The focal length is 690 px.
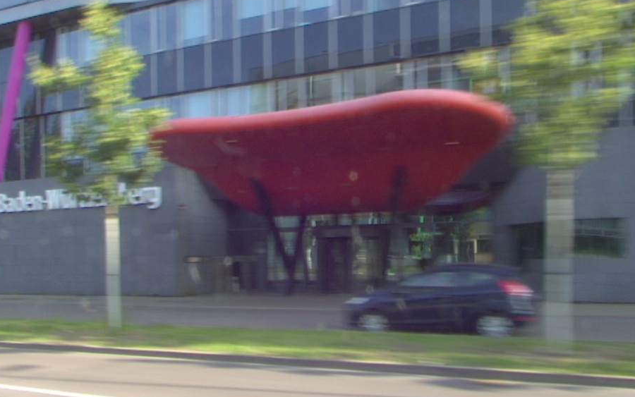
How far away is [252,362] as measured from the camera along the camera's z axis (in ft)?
34.6

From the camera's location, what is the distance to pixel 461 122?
59.7 ft

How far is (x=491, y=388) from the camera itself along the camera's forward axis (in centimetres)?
832

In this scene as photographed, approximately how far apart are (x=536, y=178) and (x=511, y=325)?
392 inches

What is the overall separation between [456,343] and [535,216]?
11033 millimetres

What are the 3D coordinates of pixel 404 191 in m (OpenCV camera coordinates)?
(2.83, -0.21, 22.83)

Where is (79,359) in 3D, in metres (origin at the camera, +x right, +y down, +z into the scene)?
(-3.84, 2.49, 10.89)

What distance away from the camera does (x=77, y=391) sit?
802cm

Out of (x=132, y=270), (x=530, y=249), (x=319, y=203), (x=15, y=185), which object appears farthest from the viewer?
(x=15, y=185)

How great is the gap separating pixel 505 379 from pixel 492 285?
4555 mm

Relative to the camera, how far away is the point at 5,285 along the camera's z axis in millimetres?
30770

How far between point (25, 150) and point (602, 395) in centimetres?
3030

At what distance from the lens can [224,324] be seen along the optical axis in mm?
16749

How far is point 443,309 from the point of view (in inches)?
540

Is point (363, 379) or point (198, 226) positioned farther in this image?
point (198, 226)

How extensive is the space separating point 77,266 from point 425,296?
19.5 meters

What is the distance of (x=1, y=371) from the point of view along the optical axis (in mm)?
9508

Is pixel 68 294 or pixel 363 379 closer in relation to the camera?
pixel 363 379

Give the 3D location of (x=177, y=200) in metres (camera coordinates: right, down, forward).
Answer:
(-5.49, 0.10, 27.00)

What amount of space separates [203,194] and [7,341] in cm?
1584

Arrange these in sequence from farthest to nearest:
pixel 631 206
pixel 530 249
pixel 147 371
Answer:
pixel 530 249 > pixel 631 206 > pixel 147 371

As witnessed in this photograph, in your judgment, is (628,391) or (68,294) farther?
(68,294)

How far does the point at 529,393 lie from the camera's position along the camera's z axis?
322 inches
